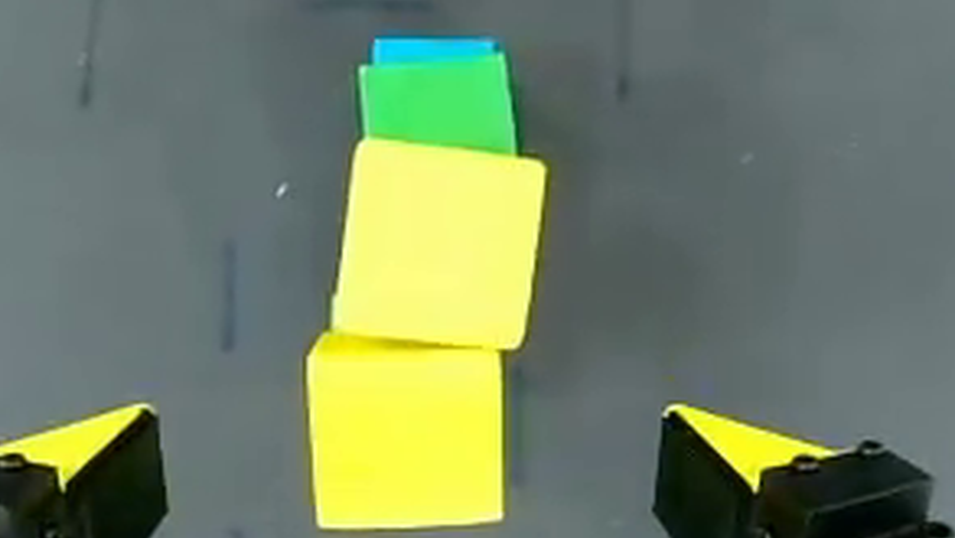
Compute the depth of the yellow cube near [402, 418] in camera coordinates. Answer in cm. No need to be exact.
Close to 10 centimeters.
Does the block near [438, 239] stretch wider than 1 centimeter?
Yes.
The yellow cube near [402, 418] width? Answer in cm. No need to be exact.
That'd be about 3 centimeters.
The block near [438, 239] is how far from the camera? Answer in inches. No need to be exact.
Looks like 4 inches.
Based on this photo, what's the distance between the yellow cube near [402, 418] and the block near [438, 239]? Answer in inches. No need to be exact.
It comes to 1 inch.
